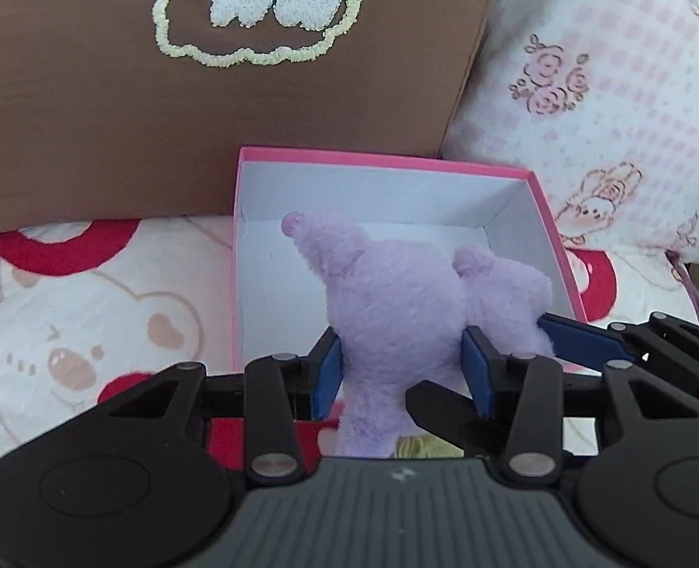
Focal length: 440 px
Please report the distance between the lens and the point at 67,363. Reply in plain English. The point at 67,363 has a depth from the camera of 33.5 cm.
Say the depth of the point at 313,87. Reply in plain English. The point at 313,87 appears at a camera distance of 32.2 cm.
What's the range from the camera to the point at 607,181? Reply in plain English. As far as I can tell, the point at 607,181 is 42.1 cm from the camera.
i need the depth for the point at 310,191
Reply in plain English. The distance from the camera to the point at 310,191 comes out to 40.8 cm.
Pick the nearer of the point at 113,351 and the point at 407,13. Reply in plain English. Of the point at 113,351 and the point at 407,13, the camera is closer to the point at 407,13.
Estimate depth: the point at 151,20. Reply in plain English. From the viewpoint of this photo, the point at 151,20 is 26.3 cm away.
